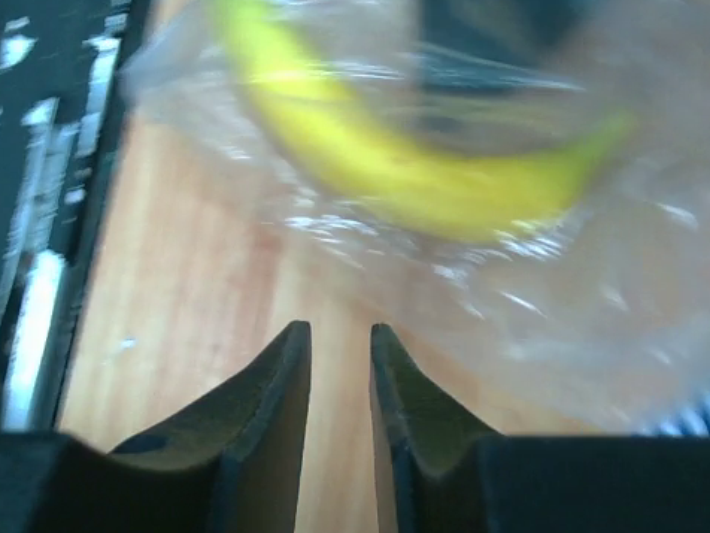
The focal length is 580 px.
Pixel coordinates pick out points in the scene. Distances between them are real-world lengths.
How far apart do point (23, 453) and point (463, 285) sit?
21.4 centimetres

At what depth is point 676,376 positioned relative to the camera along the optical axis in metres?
0.243

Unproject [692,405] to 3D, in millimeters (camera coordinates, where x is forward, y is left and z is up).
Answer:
(234, -138, -57)

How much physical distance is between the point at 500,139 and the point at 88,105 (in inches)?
6.52

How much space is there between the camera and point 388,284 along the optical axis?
0.236 m

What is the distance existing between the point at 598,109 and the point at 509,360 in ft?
0.371

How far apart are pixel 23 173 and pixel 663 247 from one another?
26.4cm

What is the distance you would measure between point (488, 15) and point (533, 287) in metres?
0.116

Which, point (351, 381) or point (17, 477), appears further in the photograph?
point (351, 381)

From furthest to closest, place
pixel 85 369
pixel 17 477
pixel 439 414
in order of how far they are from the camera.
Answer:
pixel 85 369, pixel 439 414, pixel 17 477

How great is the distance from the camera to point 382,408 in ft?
0.297

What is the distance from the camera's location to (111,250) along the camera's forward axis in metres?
0.228

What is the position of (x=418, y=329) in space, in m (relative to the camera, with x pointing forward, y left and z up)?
(0.236, -0.026, -0.025)

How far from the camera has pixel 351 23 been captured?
237mm

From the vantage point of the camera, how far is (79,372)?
0.226 meters

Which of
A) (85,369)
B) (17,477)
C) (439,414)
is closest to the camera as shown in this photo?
(17,477)

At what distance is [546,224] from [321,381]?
0.369ft

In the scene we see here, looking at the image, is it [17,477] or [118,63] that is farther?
[118,63]

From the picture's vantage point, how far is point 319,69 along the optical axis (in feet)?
0.756

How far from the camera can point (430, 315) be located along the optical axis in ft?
0.776

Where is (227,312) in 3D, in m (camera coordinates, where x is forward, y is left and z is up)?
(0.231, 0.050, -0.018)

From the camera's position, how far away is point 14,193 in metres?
0.226
